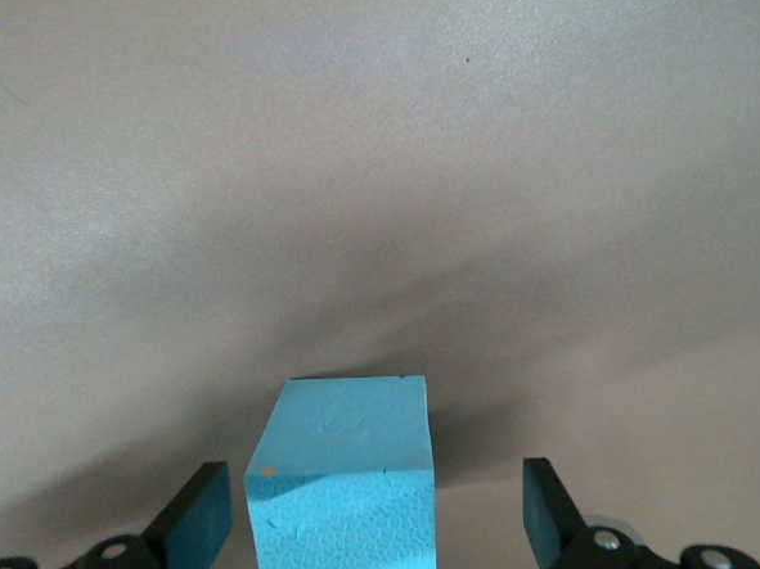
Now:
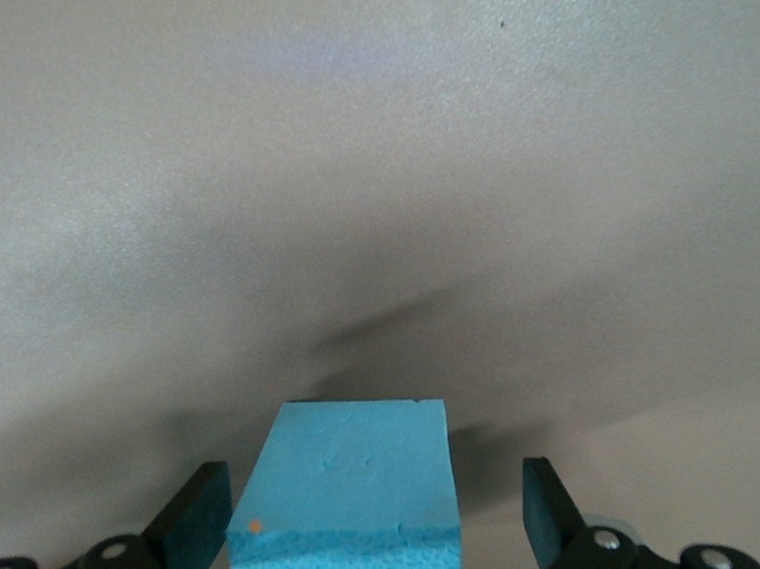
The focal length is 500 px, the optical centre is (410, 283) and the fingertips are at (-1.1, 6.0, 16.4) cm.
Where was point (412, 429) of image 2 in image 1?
[397, 399]
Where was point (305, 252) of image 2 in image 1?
[305, 250]
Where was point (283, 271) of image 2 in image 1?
[286, 267]
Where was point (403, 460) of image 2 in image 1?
[388, 422]
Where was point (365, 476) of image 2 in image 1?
[357, 435]
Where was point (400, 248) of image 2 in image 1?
[388, 245]
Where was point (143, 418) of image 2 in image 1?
[167, 393]
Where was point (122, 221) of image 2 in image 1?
[149, 225]
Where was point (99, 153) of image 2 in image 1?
[130, 168]
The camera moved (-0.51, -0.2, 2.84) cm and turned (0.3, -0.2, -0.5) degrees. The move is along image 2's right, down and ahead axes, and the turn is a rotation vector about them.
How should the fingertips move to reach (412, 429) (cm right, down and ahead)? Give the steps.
In image 1: (397, 399)
Lens distortion: small
Without the rotation = (397, 399) rotated by (-0.3, 0.2, 0.5) degrees = (398, 402)
Shift in y = 402 - 429 = -27 px
Pixels from centre = 402 - 283 = 119 px
Depth = (focal length * move down - pixels from centre * move ahead) / shift = (500 * (-0.2) - 119 * 2.84) / (-27) = (-100 - 337.96) / (-27) = -437.96 / (-27) = 16.2 cm
Right of the camera = (x - centre x) * depth / focal length = (412 - 410) * 16.2 / 500 = 0.1 cm
Down from the camera = (y - centre y) * depth / focal length = (429 - 283) * 16.2 / 500 = 4.7 cm
From the fingertips = (right, down, depth) - fingertips = (0.1, 4.7, 16.2) - (-1.1, 6.0, 16.4) = (1.2, -1.3, -0.2) cm
Is that point where the fingertips would close? maybe
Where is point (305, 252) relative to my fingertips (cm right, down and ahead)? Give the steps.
In image 1: (305, 250)
Lens distortion: small
Without the rotation = (305, 250) rotated by (-0.3, 0.2, 0.5) degrees = (307, 252)
Shift in x = 307 - 305 = 2 px, too small to triangulate
Depth ≈ 16.2 cm
Right of the camera = (x - centre x) * depth / focal length = (305 - 410) * 16.2 / 500 = -3.4 cm
Down from the camera = (y - centre y) * depth / focal length = (252 - 283) * 16.2 / 500 = -1.0 cm
From the fingertips = (right, down, depth) - fingertips = (-3.4, -1.0, 16.2) - (-1.1, 6.0, 16.4) = (-2.3, -7.0, -0.2) cm
Is that point where the fingertips would close? no
